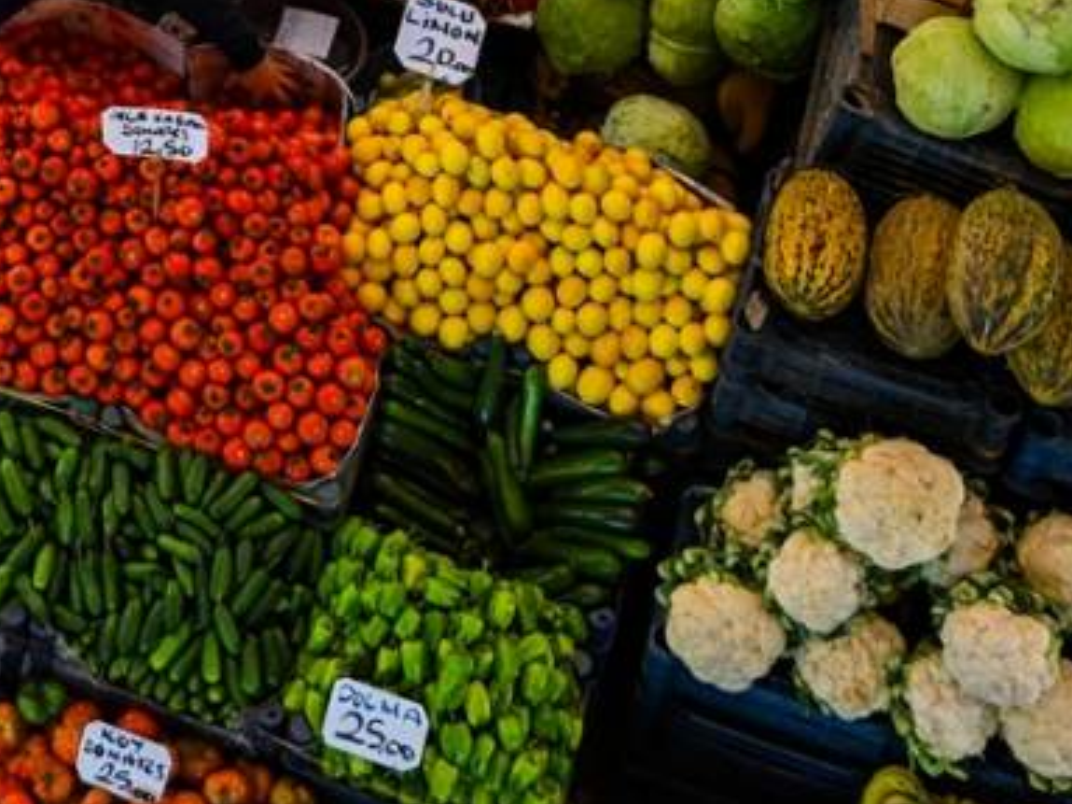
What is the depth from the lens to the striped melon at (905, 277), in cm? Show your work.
Edges: (915, 195), (914, 361)
Real size across the line of sight ≈ 33.5 cm
Apparent size = sqrt((915 - 914)^2 + (361 - 195)^2) = 166 px
Focal length ≈ 1910 px
Distance = focal length * real size / apparent size = 1910 * 33.5 / 166 = 385.5 cm
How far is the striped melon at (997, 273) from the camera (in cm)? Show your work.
Edges: (1005, 188), (1005, 356)
Real size across the line of sight ≈ 33.0 cm
Apparent size = 356 - 188 = 168 px
Distance = focal length * real size / apparent size = 1910 * 33.0 / 168 = 375.2 cm
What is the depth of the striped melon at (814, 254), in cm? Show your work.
Edges: (813, 167), (813, 323)
Real size across the line of sight ≈ 32.0 cm
Apparent size = 323 - 167 = 156 px
Distance = focal length * real size / apparent size = 1910 * 32.0 / 156 = 391.8 cm
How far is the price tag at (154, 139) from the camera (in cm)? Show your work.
Edges: (100, 130), (209, 139)
Real size across the line of sight ≈ 24.4 cm
Apparent size = sqrt((209 - 100)^2 + (139 - 130)^2) = 109 px
Distance = focal length * real size / apparent size = 1910 * 24.4 / 109 = 427.6 cm
